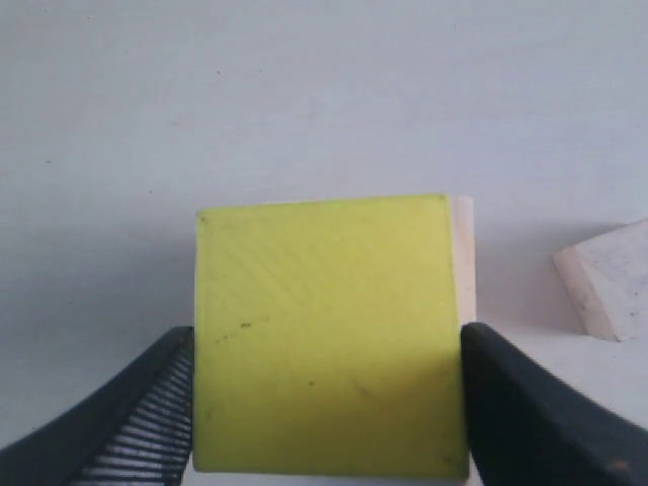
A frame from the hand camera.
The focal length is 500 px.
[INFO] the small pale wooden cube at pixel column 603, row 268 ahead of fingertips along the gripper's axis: 7.4 cm
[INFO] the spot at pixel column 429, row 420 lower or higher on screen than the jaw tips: lower
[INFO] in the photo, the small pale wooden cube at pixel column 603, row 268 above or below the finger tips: above
